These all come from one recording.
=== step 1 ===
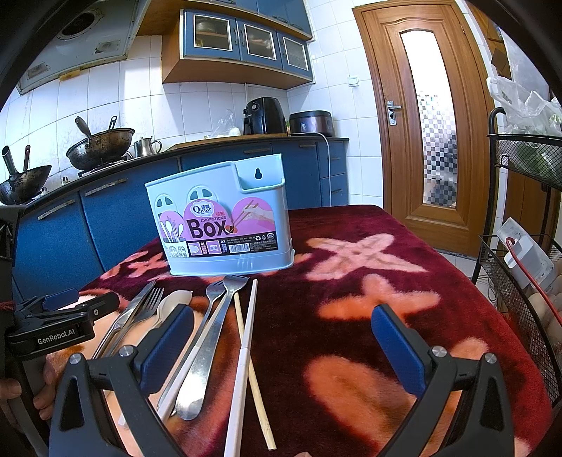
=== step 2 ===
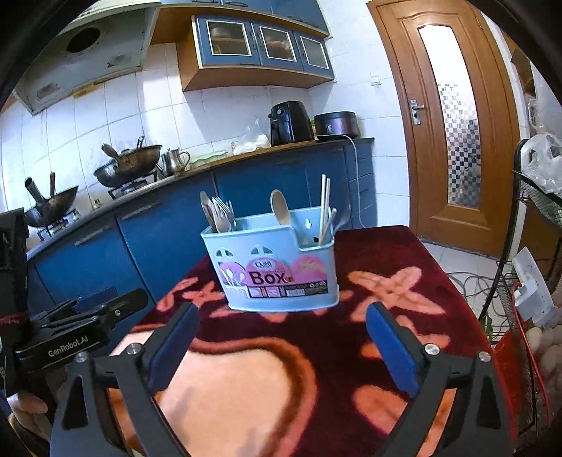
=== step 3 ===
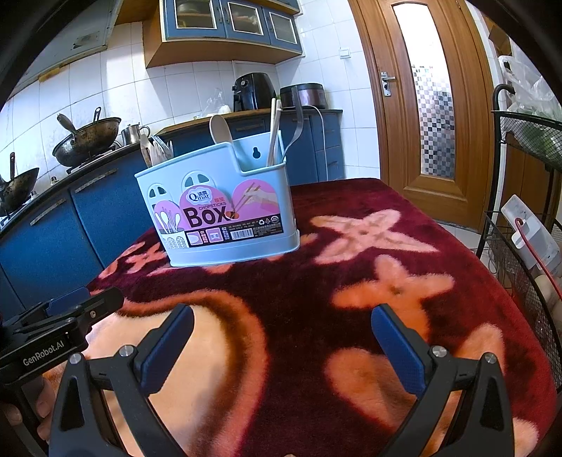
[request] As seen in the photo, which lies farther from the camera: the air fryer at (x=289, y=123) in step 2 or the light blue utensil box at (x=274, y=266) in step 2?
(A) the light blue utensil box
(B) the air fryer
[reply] B
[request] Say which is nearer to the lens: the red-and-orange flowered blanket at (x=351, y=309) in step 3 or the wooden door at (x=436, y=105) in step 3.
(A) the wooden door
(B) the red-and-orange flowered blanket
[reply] B
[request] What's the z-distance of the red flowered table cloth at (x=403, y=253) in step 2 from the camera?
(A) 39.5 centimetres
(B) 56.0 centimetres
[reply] A
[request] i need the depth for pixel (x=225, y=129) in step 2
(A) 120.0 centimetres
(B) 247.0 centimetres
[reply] A
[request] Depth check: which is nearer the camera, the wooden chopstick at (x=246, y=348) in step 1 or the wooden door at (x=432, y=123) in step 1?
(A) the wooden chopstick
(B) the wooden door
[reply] A
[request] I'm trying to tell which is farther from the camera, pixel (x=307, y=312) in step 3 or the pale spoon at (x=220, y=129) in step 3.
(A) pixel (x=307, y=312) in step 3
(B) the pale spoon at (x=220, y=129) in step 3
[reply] B
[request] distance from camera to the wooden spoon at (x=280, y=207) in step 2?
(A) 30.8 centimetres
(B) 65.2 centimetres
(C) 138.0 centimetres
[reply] A
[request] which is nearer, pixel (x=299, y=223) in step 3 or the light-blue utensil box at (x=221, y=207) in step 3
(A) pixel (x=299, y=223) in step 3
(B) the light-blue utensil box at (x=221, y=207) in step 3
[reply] B
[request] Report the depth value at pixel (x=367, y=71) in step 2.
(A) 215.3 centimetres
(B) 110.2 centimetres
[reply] B
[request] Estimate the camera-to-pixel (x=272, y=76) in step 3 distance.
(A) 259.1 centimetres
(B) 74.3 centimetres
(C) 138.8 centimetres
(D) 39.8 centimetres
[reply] C
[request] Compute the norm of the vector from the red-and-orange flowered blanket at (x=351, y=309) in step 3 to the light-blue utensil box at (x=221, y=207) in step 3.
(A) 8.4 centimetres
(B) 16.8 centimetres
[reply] B
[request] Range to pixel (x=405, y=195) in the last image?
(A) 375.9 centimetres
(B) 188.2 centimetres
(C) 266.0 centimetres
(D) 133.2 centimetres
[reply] D
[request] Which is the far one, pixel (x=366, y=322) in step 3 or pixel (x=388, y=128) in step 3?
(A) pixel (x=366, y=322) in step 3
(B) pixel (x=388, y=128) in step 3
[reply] B
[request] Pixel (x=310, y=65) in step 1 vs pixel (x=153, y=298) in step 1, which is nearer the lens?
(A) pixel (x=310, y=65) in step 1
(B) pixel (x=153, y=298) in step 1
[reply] B
